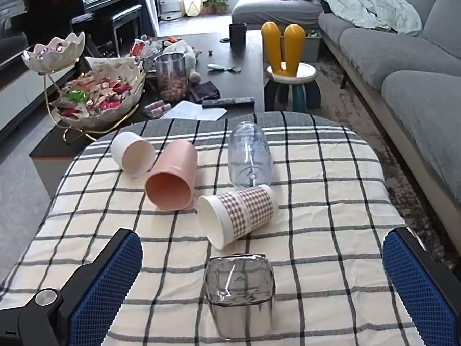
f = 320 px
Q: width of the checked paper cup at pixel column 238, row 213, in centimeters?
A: Roughly 6.3 centimeters.
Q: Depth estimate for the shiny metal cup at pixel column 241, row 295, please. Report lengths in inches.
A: Depth: 10.1 inches.
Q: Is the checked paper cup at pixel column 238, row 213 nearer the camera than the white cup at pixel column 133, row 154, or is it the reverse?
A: Going with the checked paper cup.
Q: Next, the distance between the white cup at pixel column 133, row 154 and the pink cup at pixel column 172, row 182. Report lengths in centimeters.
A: Close to 10.1 centimeters.
